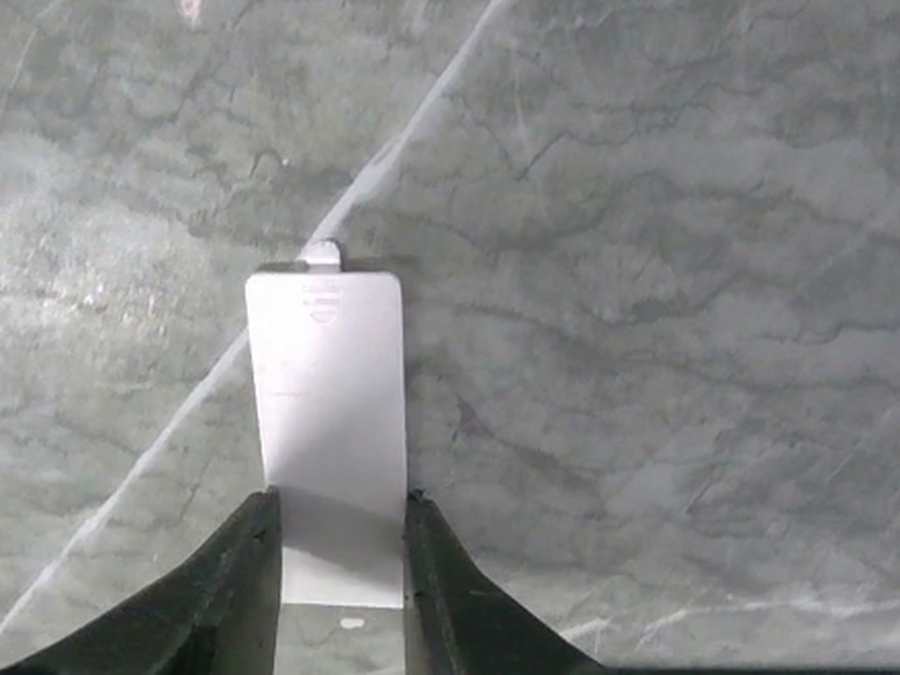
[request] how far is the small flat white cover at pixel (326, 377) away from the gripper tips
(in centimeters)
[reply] 2.4 cm
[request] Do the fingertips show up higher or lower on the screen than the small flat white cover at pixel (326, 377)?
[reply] lower
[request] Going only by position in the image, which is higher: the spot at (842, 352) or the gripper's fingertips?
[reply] the spot at (842, 352)
